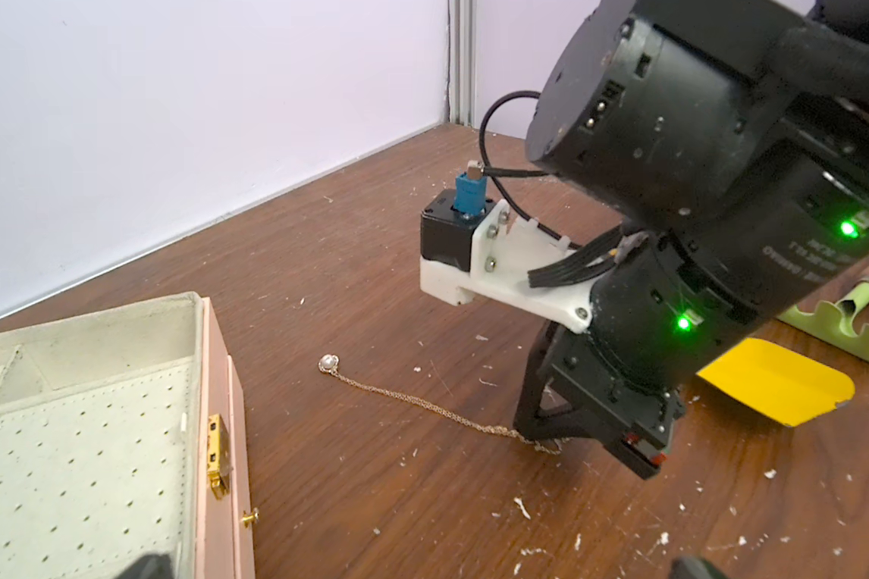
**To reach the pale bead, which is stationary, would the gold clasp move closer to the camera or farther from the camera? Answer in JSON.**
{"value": "farther"}

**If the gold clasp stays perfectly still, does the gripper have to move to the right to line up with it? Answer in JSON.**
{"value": false}

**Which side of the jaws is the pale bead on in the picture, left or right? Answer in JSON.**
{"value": "left"}

